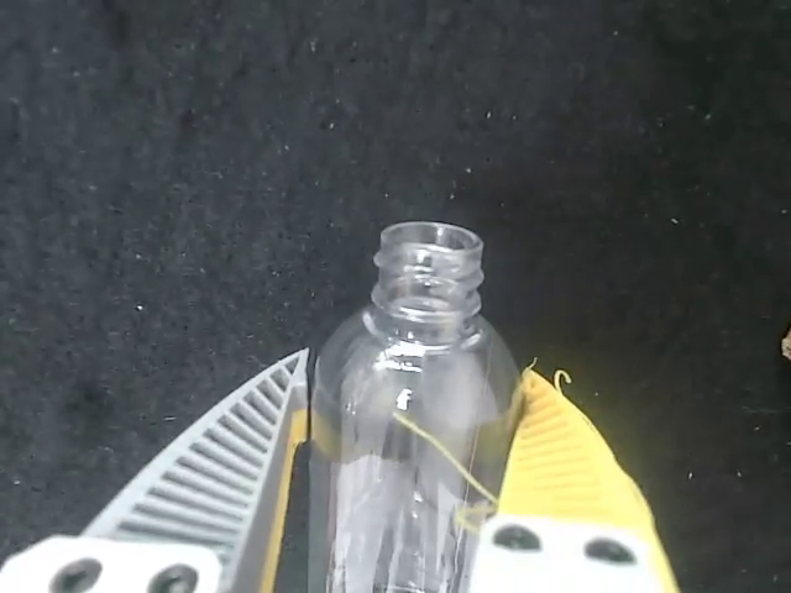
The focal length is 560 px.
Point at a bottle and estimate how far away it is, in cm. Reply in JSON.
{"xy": [415, 402], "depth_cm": 9.9}
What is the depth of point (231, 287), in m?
0.134
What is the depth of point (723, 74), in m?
0.121
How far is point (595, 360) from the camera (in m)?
0.141
